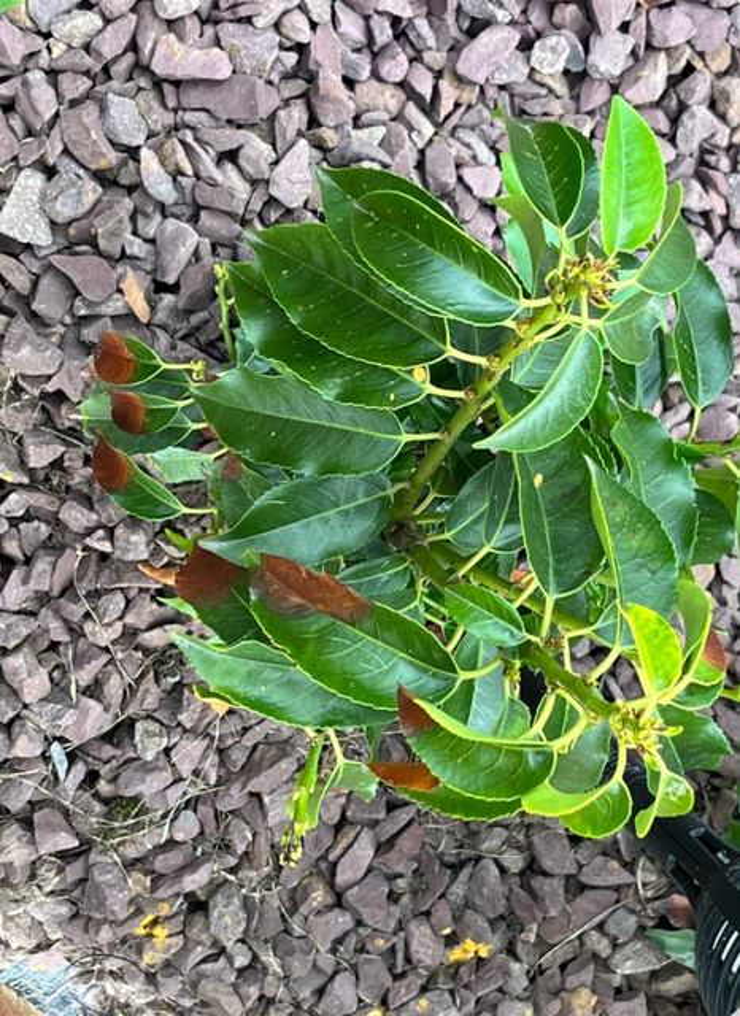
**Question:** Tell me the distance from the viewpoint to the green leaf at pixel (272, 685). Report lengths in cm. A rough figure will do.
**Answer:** 54 centimeters.

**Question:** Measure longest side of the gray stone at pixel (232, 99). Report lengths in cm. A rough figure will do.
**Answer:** 5 centimeters.

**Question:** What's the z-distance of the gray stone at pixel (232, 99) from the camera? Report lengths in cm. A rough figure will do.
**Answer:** 80 centimeters.

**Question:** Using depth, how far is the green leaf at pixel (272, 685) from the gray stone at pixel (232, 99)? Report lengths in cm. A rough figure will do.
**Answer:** 37 centimeters.

